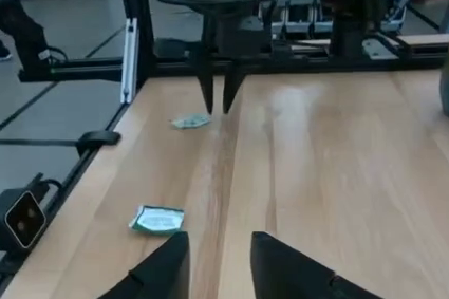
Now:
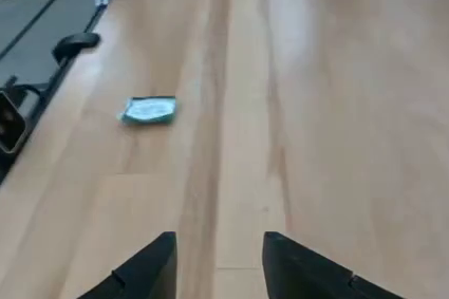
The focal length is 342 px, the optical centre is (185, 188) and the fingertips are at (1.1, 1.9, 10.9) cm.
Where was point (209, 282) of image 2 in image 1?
out of view
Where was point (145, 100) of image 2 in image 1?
[155, 210]
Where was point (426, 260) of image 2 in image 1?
out of view
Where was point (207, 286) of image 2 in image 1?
out of view
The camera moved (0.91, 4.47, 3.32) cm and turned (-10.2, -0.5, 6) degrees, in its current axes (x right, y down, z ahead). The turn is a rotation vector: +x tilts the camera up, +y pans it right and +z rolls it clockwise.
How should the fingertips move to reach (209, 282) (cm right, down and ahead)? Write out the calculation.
Match in image 1: out of view, so can't triangulate
Estimated depth ≈ 20.1 cm
Right of the camera = (x − centre x) × depth ÷ focal length = (209 − 185) × 20.1 ÷ 342 = 1.4 cm
Down from the camera = (y − centre y) × depth ÷ focal length = (282 − 188) × 20.1 ÷ 342 = 5.5 cm
From the fingertips = (right, down, depth) − fingertips = (1.4, 5.5, 20.1) − (1.1, 1.9, 10.9) = (0.3, 3.6, 9.2) cm
Is that point where the fingertips would close? no
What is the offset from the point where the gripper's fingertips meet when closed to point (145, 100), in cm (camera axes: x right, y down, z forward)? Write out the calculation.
Match in image 1: (155, 210)
Lens distortion: small
With the camera's turn undone = (155, 210) rotated by (10.2, 0.5, -6) degrees = (157, 152)
Disparity in y = 152 − 100 = 52 px
Pixels from centre = 152 − 188 = -36 px
Depth = (focal length × move down − pixels from centre × move ahead) ÷ disparity = (342 × 4.47 − (-36) × 3.32) ÷ 52 = (1528.74 − (-119.52)) ÷ 52 = 1648.26 ÷ 52 = 31.7 cm
Right of the camera = (x − centre x) × depth ÷ focal length = (145 − 185) × 31.7 ÷ 342 = -3.7 cm
Down from the camera = (y − centre y) × depth ÷ focal length = (100 − 188) × 31.7 ÷ 342 = -8.2 cm
From the fingertips = (right, down, depth) − fingertips = (-3.7, -8.2, 31.7) − (1.1, 1.9, 10.9) = (-4.8, -10.1, 20.8) cm
Is that point where the fingertips would close? no
